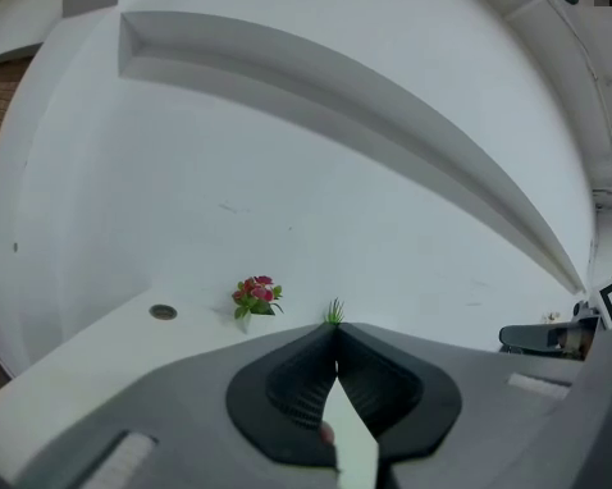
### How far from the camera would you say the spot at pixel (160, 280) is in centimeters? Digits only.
50.9

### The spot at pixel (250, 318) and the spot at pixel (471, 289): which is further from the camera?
spot at pixel (471, 289)

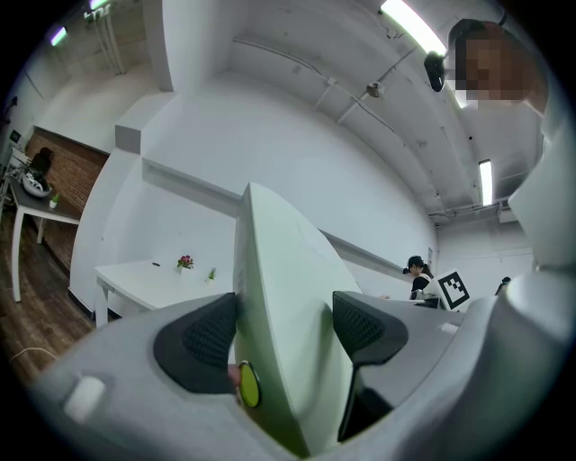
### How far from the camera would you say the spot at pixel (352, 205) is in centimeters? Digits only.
150.0

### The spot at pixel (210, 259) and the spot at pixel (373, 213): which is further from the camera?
spot at pixel (373, 213)

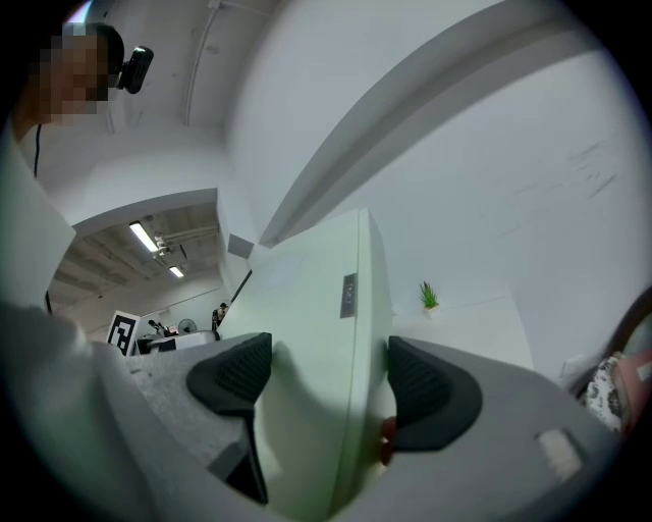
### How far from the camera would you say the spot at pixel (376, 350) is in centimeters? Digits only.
7.4

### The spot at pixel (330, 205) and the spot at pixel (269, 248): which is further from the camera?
spot at pixel (269, 248)

